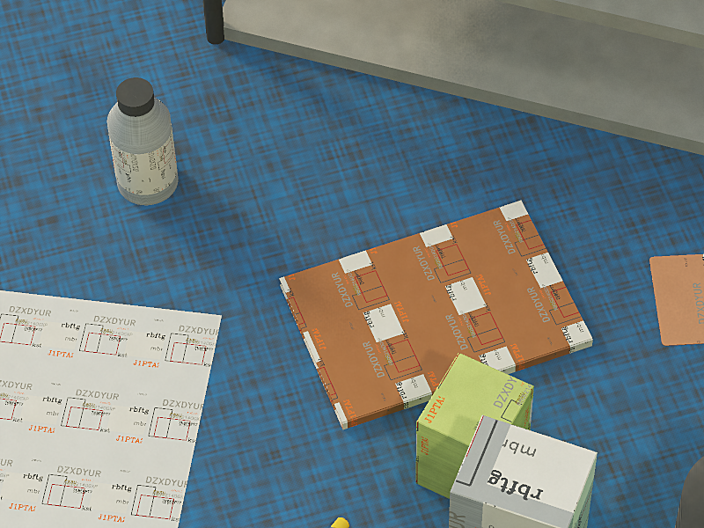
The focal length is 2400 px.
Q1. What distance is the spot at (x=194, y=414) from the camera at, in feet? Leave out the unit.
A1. 6.2

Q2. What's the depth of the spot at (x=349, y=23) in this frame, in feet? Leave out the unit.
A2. 6.9

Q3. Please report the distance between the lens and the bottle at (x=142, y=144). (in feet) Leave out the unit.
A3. 6.4

